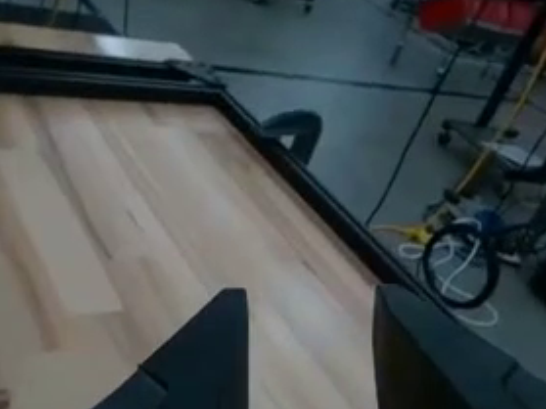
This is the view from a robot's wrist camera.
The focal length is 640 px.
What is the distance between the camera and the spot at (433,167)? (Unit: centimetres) 322.9cm
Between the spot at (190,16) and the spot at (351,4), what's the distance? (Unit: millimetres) 1939mm
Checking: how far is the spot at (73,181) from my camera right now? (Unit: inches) 21.3in
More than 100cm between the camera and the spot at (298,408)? nope
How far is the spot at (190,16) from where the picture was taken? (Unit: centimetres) 370.7cm
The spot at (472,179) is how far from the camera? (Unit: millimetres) 3100mm
